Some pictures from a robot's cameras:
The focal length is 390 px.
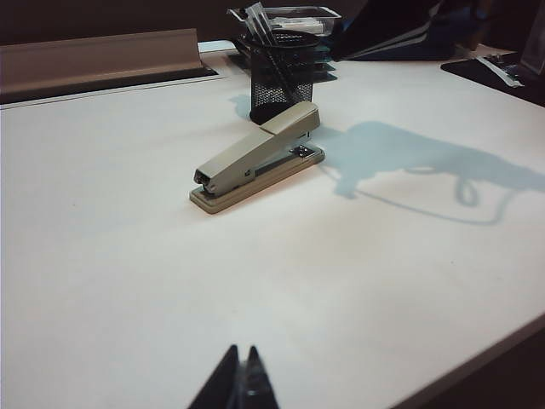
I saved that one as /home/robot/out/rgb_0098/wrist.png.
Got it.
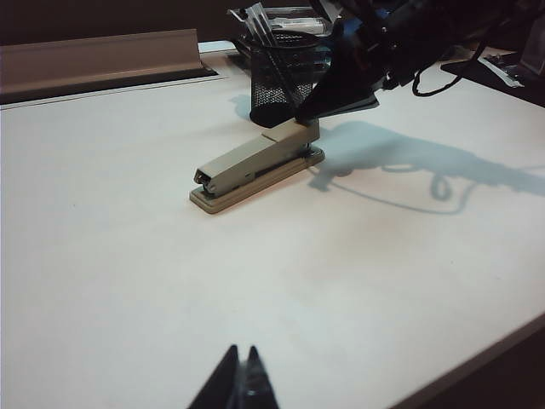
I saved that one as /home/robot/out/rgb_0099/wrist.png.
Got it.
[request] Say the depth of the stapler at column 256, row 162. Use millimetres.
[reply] It's about 373 mm away.
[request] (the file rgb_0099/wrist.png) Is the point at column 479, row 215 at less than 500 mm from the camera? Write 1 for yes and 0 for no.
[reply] 1
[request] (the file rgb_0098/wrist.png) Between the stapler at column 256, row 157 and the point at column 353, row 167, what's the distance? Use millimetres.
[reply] Around 116 mm.
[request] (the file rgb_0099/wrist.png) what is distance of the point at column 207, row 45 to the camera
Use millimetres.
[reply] I'd estimate 759 mm.
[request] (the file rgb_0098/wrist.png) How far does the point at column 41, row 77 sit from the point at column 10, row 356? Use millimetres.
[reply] They're about 528 mm apart.
